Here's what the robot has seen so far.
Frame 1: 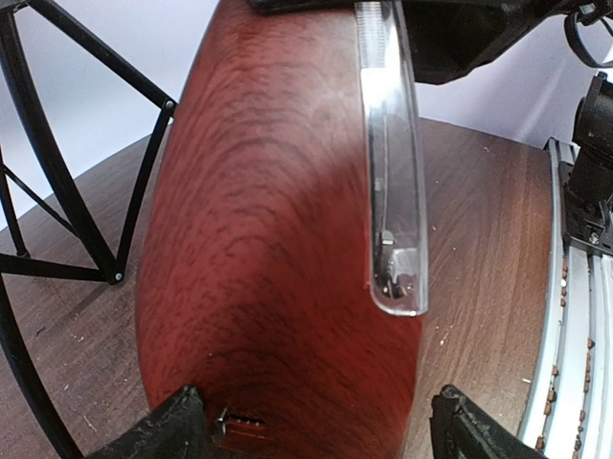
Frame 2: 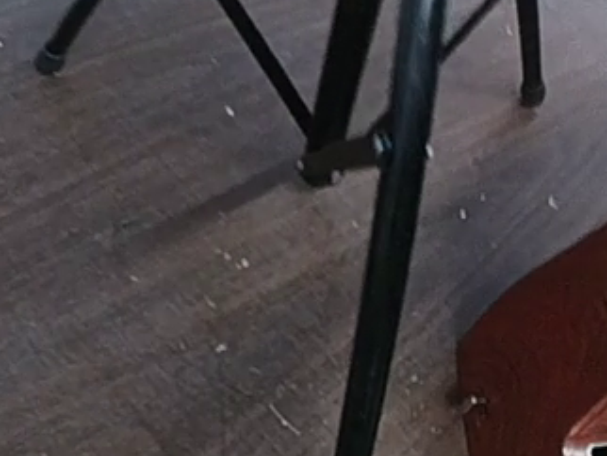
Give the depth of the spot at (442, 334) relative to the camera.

12.0 in

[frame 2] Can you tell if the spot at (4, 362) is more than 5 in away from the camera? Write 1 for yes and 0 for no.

1

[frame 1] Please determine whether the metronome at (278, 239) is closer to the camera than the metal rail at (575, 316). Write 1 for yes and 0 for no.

1

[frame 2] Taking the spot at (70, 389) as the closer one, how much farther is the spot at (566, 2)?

12.0 in

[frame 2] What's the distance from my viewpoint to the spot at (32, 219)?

12.3 in

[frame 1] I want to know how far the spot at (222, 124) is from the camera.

3.1 in

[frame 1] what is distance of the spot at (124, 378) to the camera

7.7 in

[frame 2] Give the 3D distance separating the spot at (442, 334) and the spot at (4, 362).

8.2 in

